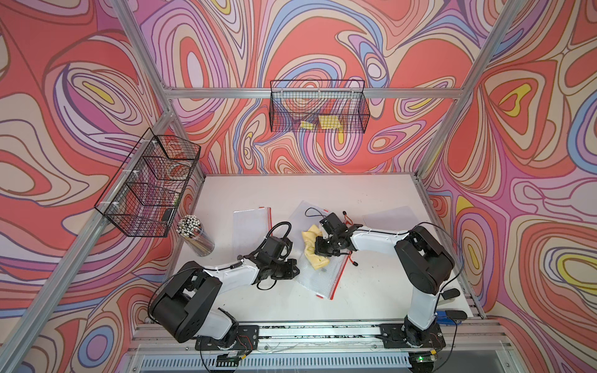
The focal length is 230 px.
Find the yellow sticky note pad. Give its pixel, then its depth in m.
(327, 121), 0.915 m
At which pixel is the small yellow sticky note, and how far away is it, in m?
(306, 125), 0.839 m
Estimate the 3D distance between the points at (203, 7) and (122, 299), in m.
0.957
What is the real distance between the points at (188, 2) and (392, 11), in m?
0.657
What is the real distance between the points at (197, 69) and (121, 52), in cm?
22.8
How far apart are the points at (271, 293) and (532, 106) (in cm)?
101.5
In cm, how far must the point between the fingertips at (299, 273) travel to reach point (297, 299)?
9.1
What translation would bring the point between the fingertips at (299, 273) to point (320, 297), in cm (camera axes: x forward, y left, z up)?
-4.3, -7.8, -7.1
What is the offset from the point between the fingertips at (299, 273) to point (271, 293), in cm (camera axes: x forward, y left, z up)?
-3.1, 10.3, -6.4
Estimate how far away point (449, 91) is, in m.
0.913
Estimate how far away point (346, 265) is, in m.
0.912
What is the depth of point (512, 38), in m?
0.721
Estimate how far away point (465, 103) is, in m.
0.930
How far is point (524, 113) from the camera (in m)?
0.674
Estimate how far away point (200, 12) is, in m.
0.736
